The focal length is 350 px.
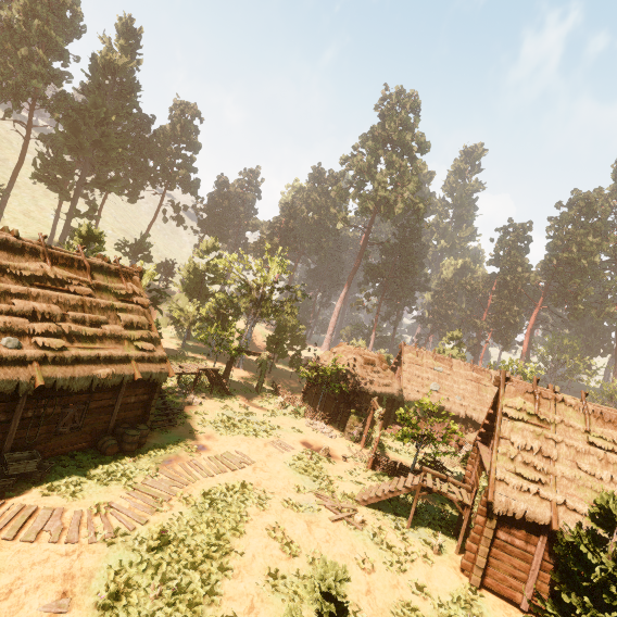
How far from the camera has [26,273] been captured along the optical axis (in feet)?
43.8

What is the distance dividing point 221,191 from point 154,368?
55998mm

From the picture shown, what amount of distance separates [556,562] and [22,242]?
75.1 feet

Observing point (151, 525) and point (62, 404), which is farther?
point (62, 404)

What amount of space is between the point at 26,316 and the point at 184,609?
11.0 m

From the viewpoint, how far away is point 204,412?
2225 centimetres

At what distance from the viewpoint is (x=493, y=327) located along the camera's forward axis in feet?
216

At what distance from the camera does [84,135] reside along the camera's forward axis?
4277 cm

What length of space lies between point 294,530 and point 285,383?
26.6 meters

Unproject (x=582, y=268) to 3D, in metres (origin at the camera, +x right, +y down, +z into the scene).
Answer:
(50.84, -7.38, 64.67)

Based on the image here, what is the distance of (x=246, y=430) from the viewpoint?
21.5 m

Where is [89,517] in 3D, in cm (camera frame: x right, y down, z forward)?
(-696, 664, 1110)

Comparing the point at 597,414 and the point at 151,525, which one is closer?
the point at 151,525

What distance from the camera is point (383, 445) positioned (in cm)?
2614

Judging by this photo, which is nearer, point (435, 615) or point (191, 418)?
point (435, 615)

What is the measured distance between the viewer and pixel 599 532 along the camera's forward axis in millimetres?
12252

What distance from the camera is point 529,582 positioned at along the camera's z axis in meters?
12.9

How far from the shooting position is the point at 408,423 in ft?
69.6

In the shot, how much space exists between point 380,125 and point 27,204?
6627 cm

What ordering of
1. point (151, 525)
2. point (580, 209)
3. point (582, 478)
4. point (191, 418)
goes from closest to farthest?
point (151, 525) → point (582, 478) → point (191, 418) → point (580, 209)

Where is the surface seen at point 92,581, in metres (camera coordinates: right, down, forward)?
(-5.72, 7.25, 9.29)

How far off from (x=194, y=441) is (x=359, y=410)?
40.6 feet

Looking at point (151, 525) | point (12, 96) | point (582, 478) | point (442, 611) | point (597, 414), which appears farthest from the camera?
point (12, 96)
